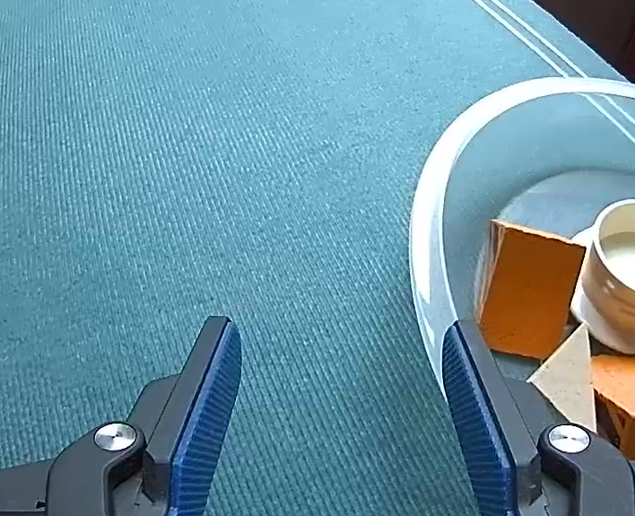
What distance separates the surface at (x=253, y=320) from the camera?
Roughly 0.179 metres.

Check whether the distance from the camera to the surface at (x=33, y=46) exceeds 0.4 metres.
No.

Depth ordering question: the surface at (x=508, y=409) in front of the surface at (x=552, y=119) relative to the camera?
Yes.

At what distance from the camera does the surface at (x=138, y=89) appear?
Roughly 0.240 metres.

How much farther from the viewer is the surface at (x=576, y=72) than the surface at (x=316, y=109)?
Roughly 0.044 metres.

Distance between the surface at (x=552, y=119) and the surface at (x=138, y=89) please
Roughly 0.190 metres.

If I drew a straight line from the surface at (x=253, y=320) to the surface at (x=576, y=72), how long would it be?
Roughly 0.240 metres.

